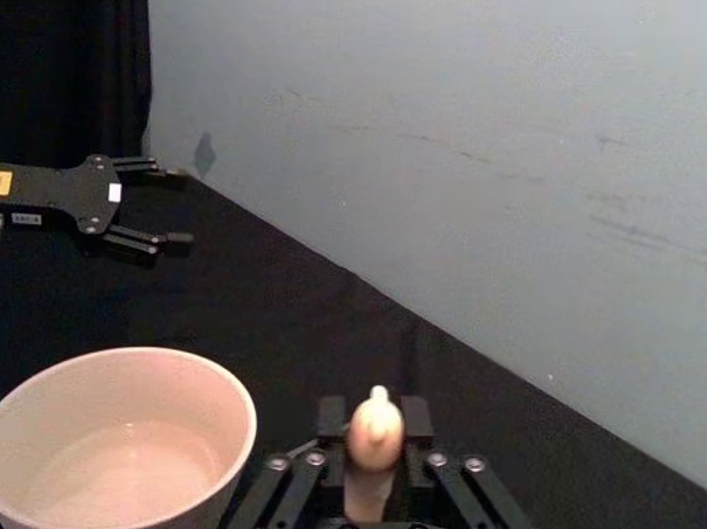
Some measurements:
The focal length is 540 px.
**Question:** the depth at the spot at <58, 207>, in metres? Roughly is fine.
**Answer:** about 0.36 metres

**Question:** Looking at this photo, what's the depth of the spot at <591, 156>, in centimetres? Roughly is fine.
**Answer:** about 41 centimetres

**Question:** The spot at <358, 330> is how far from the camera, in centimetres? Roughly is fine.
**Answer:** about 52 centimetres

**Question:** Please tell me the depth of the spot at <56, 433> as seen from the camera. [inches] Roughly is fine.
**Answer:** about 12 inches

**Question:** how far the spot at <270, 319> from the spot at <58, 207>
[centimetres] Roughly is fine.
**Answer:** about 22 centimetres

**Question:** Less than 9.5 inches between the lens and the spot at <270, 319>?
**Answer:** no

